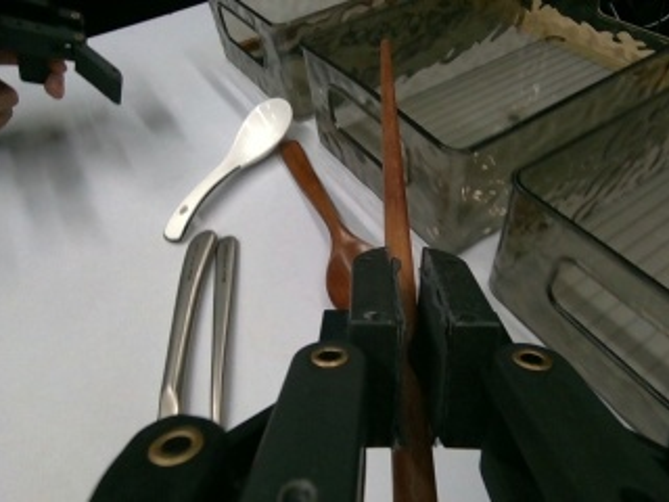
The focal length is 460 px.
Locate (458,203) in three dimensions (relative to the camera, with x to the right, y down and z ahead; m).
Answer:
(0.063, -0.024, 0.227)

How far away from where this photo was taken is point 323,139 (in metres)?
0.33

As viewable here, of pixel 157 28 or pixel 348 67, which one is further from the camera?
pixel 157 28

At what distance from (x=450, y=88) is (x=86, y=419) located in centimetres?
33.7

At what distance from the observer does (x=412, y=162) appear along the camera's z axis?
9.25 inches

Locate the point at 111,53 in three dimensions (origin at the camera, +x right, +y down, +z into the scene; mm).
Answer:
(-236, -210, 493)

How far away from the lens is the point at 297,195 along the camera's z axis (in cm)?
30.7

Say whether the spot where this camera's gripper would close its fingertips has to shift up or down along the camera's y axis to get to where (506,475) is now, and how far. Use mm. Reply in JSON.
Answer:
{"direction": "down", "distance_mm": 27}

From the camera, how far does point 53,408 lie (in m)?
0.23

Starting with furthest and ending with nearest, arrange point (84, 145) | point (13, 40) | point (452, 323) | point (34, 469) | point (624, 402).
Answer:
1. point (84, 145)
2. point (13, 40)
3. point (34, 469)
4. point (624, 402)
5. point (452, 323)

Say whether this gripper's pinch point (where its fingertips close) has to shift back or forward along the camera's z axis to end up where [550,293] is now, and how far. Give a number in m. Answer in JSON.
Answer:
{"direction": "forward", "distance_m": 0.081}

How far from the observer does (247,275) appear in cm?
26.9

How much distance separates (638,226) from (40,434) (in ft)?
1.09

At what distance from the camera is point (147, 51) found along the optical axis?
0.49 meters

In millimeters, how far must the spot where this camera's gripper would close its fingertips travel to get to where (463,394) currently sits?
42

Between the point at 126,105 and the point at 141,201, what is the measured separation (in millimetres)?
142

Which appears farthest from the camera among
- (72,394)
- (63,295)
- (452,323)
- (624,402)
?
(63,295)

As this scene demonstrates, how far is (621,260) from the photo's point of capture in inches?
5.94

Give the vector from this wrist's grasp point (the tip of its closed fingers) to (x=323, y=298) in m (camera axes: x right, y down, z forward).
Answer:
(-0.021, 0.019, 0.139)

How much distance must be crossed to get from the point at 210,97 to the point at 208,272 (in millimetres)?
206

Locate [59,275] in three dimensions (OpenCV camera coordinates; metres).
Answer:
(-0.169, 0.015, 0.289)

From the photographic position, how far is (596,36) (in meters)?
0.37

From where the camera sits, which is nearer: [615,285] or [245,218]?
[615,285]

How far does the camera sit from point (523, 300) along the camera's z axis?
21.2cm

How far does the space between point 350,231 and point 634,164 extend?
0.541ft

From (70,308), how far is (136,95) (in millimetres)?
238

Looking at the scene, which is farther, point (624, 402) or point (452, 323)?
point (624, 402)
